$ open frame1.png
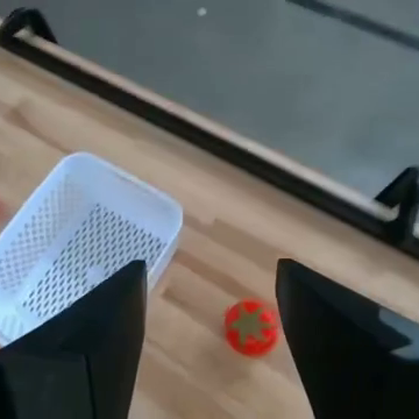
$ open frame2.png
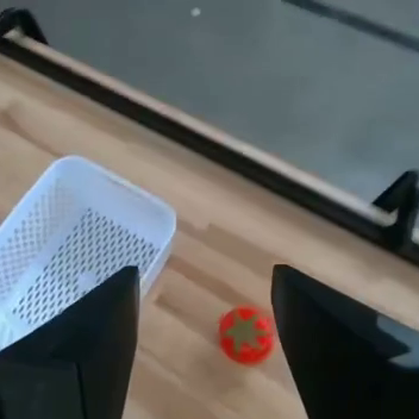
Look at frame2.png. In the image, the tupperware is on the left.
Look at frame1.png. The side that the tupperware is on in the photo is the left.
